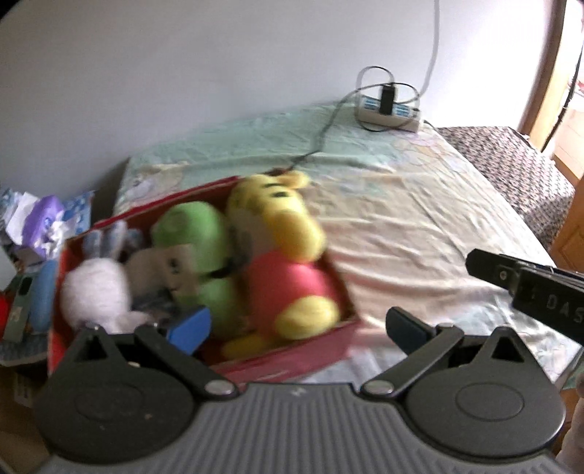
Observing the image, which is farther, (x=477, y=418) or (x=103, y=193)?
(x=103, y=193)

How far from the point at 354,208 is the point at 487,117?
968 mm

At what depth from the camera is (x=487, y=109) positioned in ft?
2.734

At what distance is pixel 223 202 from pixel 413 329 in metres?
0.240

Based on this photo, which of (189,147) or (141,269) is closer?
(141,269)

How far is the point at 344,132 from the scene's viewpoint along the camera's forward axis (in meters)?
0.575

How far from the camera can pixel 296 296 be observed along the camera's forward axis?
0.666ft

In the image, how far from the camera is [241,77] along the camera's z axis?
53.7cm

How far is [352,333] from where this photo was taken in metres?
0.207

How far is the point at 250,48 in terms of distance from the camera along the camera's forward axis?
1.597 ft

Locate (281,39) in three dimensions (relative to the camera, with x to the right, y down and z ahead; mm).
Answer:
(-45, -468, 489)

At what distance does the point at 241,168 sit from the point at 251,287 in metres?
0.331

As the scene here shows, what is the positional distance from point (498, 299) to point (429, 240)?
0.476 feet

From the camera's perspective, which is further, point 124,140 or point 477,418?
point 124,140

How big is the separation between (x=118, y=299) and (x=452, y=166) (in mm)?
611

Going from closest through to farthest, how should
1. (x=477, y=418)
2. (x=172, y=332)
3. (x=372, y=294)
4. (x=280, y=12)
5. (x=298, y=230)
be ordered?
(x=477, y=418) → (x=172, y=332) → (x=298, y=230) → (x=372, y=294) → (x=280, y=12)

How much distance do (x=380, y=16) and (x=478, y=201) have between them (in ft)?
1.693

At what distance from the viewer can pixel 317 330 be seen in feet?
0.582

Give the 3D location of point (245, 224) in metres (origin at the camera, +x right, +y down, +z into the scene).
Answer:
(-0.049, -0.018, 0.233)

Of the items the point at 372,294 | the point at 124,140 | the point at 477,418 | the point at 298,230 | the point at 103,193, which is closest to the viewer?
the point at 477,418

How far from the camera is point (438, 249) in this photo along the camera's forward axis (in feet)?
1.239

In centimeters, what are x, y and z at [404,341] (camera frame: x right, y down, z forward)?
(4.8, 4.4, 11.5)

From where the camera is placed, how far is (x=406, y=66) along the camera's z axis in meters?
0.624
